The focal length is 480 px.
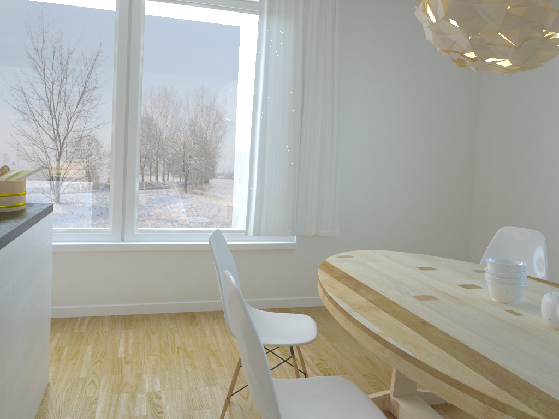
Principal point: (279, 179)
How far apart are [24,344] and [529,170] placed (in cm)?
362

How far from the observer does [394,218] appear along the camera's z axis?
424cm

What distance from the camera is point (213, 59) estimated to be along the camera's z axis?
3.81 m

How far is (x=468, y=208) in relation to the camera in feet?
14.6

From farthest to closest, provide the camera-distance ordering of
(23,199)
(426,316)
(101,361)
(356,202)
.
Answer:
1. (356,202)
2. (101,361)
3. (23,199)
4. (426,316)

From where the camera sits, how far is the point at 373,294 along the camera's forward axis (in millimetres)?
1906

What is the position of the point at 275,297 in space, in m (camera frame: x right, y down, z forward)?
(-0.03, 0.97, 3.98)

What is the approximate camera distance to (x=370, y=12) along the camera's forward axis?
13.3ft

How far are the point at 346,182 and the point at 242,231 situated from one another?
969 millimetres

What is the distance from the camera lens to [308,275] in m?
4.05

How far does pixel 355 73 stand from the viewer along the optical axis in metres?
4.05

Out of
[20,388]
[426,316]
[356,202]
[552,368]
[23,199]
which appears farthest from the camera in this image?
[356,202]

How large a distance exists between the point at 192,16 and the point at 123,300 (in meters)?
2.24

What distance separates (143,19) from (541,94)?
3.09 m

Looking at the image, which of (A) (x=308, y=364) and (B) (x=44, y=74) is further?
(B) (x=44, y=74)

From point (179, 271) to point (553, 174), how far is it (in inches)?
115

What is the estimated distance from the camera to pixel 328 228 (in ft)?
13.1

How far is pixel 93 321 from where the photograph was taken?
11.4 feet

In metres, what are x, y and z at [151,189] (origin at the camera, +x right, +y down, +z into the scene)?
(-0.99, 0.08, 3.74)

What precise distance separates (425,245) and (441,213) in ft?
1.06

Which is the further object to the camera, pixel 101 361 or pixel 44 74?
pixel 44 74

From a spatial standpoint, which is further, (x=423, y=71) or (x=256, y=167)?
(x=423, y=71)

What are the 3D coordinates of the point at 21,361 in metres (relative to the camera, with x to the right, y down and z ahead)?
(-1.01, 0.72, 1.90)
